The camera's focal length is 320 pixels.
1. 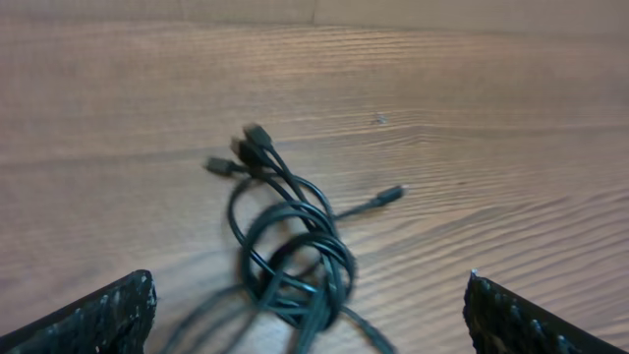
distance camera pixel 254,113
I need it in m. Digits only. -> 0.313
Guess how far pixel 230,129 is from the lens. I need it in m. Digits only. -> 0.300
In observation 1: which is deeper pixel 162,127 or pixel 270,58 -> pixel 270,58
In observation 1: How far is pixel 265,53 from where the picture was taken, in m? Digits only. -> 0.352
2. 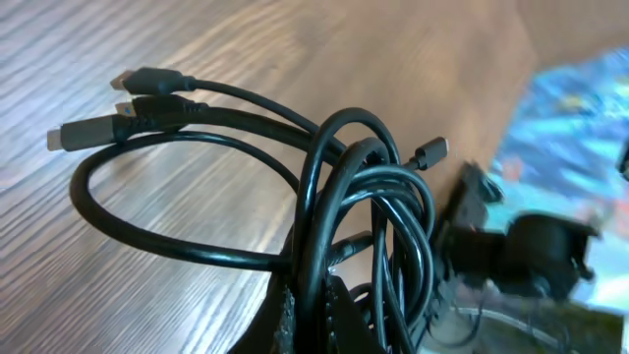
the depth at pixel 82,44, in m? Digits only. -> 0.233
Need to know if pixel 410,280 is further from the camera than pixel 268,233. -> No.
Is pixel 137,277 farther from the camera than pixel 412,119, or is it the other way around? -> pixel 412,119
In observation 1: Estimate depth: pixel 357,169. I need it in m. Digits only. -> 0.308
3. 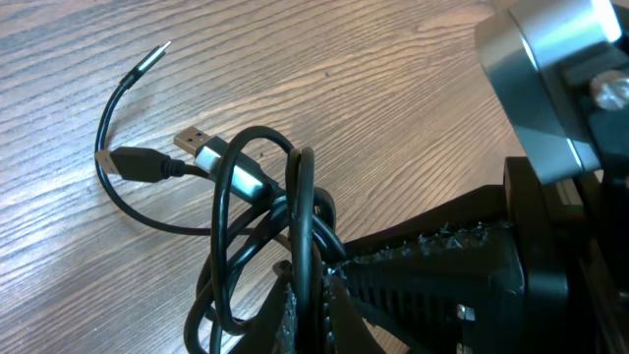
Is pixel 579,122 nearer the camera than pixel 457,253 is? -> Yes.
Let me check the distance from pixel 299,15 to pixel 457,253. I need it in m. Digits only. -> 0.353
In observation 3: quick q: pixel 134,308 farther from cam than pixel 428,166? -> No.
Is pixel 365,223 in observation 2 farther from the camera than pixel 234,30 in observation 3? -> Yes.
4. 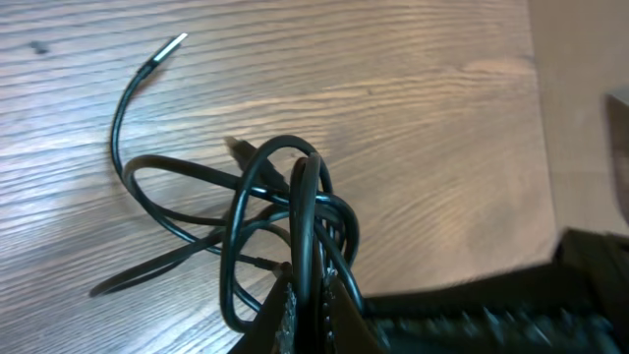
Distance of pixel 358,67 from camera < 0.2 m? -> No.
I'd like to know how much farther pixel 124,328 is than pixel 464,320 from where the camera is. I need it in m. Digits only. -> 0.148
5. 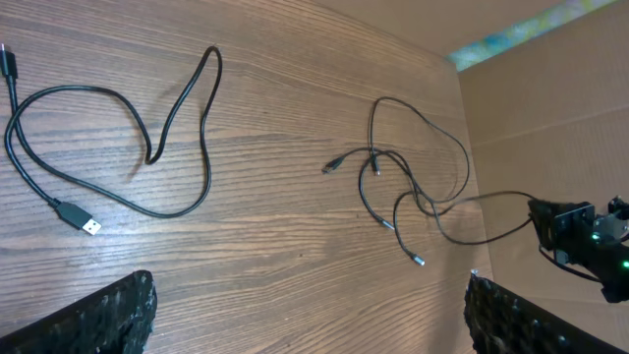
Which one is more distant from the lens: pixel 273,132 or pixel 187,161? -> pixel 273,132
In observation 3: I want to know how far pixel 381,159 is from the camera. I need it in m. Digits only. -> 0.419
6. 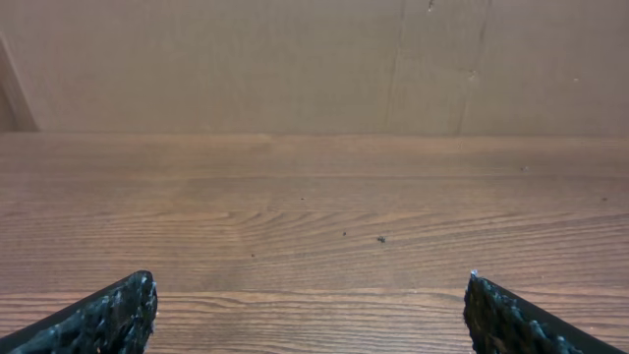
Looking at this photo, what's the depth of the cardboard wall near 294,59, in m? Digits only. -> 0.564
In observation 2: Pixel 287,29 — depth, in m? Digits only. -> 0.338
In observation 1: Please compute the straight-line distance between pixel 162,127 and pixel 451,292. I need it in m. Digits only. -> 0.292
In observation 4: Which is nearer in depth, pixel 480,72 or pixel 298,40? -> pixel 298,40
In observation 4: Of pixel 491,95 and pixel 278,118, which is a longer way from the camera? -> pixel 491,95
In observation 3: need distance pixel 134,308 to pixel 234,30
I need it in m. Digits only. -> 0.274
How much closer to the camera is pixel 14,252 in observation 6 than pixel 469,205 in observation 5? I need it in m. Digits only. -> 0.460
